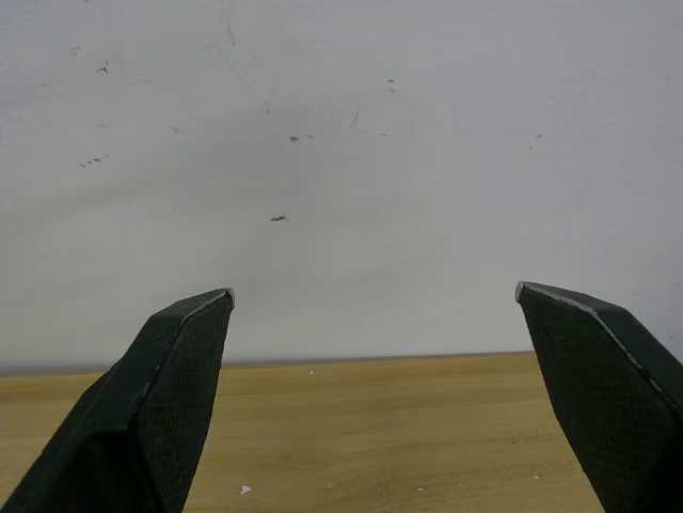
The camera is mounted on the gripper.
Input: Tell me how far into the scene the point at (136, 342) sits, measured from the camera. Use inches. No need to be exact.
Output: 3 in
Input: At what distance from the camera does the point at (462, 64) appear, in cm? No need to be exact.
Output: 26 cm
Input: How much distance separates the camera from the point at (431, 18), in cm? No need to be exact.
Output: 24 cm
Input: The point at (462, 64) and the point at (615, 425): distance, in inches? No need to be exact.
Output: 10 in
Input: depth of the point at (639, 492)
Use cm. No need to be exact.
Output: 6 cm
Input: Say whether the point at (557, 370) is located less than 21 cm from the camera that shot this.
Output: yes
